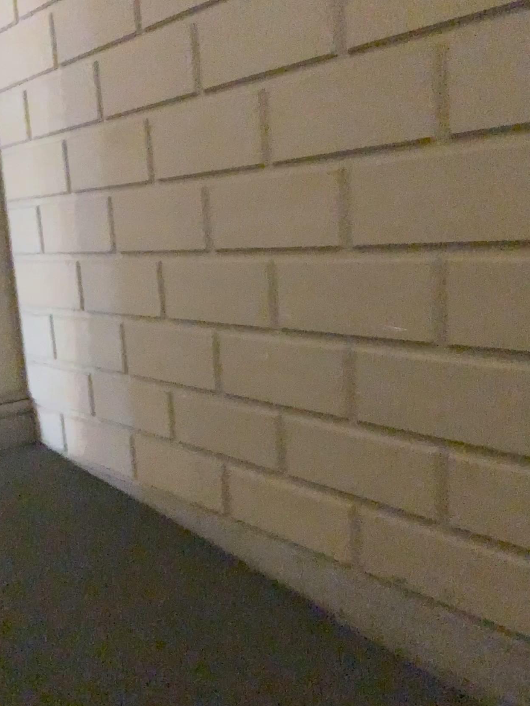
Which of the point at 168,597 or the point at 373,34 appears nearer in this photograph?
the point at 373,34

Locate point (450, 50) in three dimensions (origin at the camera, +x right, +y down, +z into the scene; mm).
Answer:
(486, -792, 1776)

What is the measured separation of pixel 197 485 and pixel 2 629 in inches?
37.2

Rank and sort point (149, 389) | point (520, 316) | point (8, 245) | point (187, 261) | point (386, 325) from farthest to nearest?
1. point (8, 245)
2. point (149, 389)
3. point (187, 261)
4. point (386, 325)
5. point (520, 316)

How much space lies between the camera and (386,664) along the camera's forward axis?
7.11 ft

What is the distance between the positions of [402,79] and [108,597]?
78.8 inches

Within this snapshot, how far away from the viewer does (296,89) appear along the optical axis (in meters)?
2.17

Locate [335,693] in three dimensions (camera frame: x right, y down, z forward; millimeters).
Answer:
(210, 1020, 2047)

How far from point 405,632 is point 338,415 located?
28.8 inches

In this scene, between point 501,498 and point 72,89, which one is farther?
point 72,89

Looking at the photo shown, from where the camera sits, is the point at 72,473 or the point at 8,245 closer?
the point at 72,473

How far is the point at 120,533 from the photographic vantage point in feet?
9.63

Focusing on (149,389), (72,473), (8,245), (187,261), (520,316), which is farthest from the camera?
(8,245)

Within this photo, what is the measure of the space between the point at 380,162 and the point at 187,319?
3.64 ft

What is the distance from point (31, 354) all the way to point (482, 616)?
284 cm

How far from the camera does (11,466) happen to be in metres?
3.62

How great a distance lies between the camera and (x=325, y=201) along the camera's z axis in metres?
2.16

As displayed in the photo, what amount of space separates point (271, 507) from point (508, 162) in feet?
5.02

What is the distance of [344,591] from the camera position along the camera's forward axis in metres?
2.38

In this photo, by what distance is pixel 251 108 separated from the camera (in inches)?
91.6

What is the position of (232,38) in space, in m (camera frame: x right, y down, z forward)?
(-0.11, -1.09, 2.33)

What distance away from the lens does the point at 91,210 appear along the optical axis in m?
3.18

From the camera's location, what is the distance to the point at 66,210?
3336 mm
